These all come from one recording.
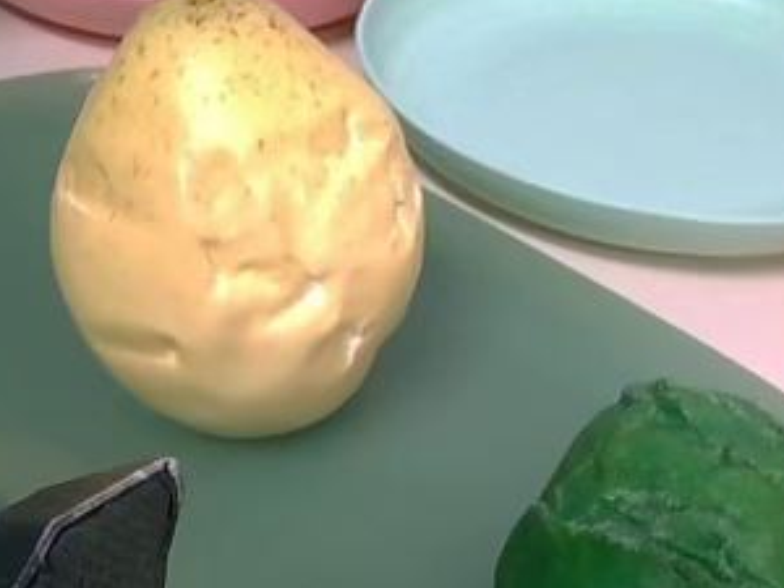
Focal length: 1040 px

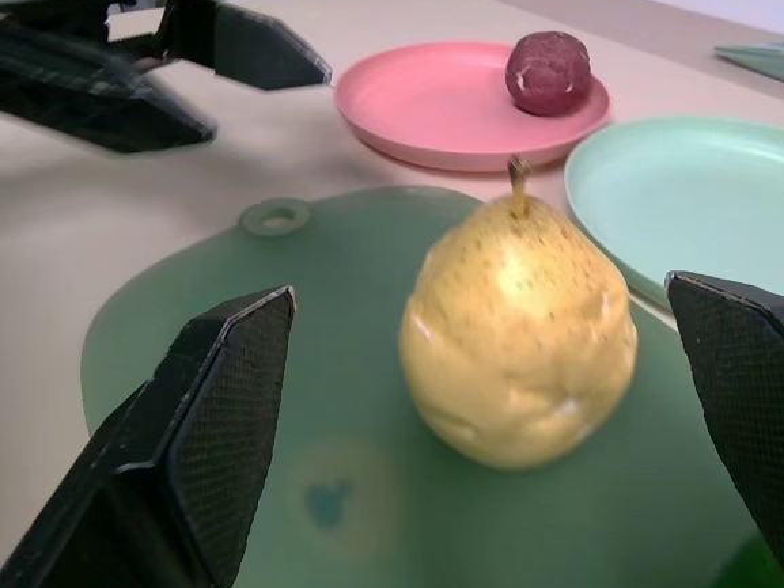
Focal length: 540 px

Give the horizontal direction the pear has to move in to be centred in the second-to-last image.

Right.

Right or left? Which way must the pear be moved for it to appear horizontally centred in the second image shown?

Left.

